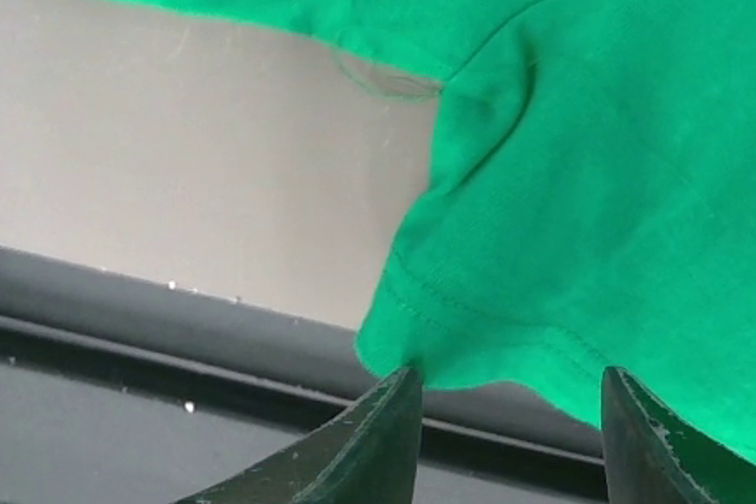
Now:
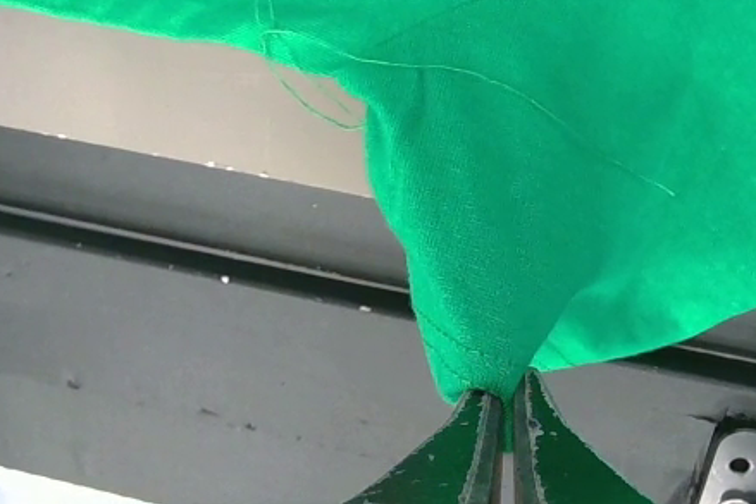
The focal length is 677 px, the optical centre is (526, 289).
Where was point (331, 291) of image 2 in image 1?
[315, 421]
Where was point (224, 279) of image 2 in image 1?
[189, 405]
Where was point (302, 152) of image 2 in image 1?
[284, 278]
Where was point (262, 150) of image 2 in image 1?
[236, 273]
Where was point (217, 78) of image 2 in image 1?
[181, 190]
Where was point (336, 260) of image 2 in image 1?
[321, 382]
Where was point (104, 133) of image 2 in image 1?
[41, 241]
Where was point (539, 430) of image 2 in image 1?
on the gripper
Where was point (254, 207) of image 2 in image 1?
[224, 322]
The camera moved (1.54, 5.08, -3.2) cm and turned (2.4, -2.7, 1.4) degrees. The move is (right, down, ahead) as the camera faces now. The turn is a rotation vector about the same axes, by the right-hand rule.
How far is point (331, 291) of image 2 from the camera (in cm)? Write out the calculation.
In image 1: (315, 421)
Lens distortion: small
With the camera's turn undone = (315, 421) rotated by (-2.4, 2.7, -1.4) degrees = (351, 453)
Shift in y = 453 − 291 = 162 px
Pixels from centre = 453 − 289 = 164 px
Depth = (focal length × move down − pixels from centre × move ahead) ÷ shift = (677 × 5.08 − 164 × (-3.2)) ÷ 162 = (3439.16 − (-524.8)) ÷ 162 = 3963.96 ÷ 162 = 24.5 cm
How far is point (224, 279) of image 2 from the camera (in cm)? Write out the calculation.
In image 1: (189, 405)
Lens distortion: small
With the camera's turn undone = (189, 405) rotated by (-2.4, 2.7, -1.4) degrees = (229, 439)
Shift in y = 439 − 279 = 160 px
Pixels from centre = 439 − 289 = 150 px
Depth = (focal length × move down − pixels from centre × move ahead) ÷ shift = (677 × 5.08 − 150 × (-3.2)) ÷ 160 = (3439.16 − (-480)) ÷ 160 = 3919.16 ÷ 160 = 24.5 cm
